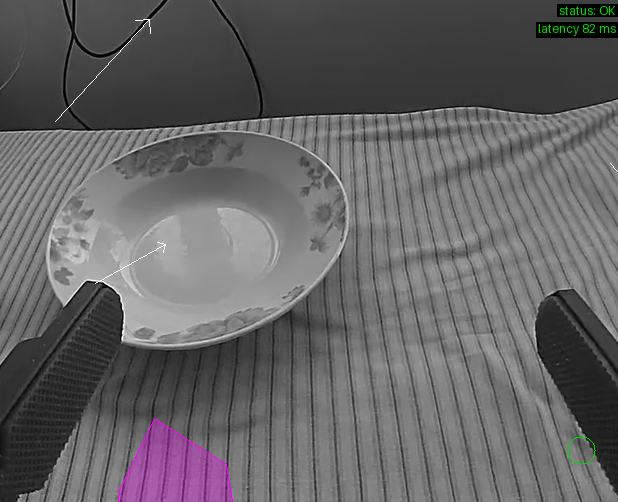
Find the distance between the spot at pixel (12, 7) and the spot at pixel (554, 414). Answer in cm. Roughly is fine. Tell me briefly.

~76 centimetres

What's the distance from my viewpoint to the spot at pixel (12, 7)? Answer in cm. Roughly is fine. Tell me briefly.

Maybe 55 centimetres.

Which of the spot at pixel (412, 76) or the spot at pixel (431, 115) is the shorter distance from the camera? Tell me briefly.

It looks like the spot at pixel (431, 115) is nearer.

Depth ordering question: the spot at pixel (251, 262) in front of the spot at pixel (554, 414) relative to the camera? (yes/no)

No.

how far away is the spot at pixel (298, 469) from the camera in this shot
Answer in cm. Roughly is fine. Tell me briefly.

25 centimetres from the camera.

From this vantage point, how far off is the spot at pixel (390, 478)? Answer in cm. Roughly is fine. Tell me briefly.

About 24 centimetres.

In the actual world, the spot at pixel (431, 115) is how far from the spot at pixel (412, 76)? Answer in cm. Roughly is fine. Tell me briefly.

~18 centimetres

